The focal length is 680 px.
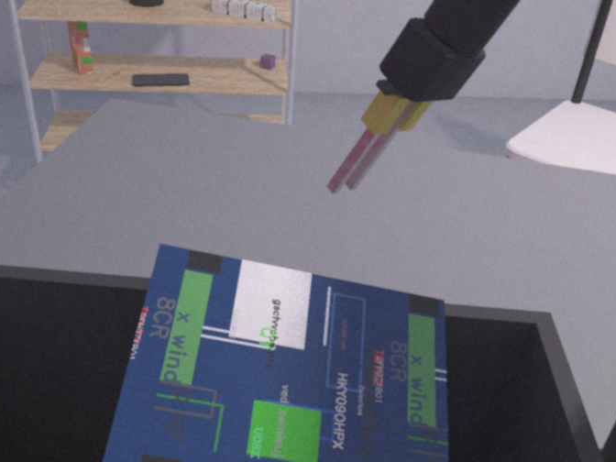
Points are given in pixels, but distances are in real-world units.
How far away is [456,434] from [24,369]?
31.2cm

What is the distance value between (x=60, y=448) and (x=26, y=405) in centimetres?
5.1

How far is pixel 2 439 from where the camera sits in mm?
525

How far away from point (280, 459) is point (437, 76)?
34.1 centimetres

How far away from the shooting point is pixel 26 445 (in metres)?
0.527

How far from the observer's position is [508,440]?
1.521 feet

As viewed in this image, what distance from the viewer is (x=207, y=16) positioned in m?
1.876

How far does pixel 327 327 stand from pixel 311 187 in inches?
25.36

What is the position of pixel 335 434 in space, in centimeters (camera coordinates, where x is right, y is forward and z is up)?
(1.2, 30.8, -9.3)

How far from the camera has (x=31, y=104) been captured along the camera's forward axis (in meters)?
1.905

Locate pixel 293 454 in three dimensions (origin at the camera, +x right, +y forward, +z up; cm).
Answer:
(-0.6, 29.9, -9.8)

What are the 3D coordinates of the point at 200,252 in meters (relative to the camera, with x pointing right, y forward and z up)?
(-0.055, 0.344, -0.011)

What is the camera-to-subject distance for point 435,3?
0.523 meters

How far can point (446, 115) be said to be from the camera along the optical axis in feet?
9.368

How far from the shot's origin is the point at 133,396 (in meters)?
0.297

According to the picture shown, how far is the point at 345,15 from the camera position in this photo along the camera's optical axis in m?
2.776

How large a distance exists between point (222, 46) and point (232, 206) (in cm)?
204.2
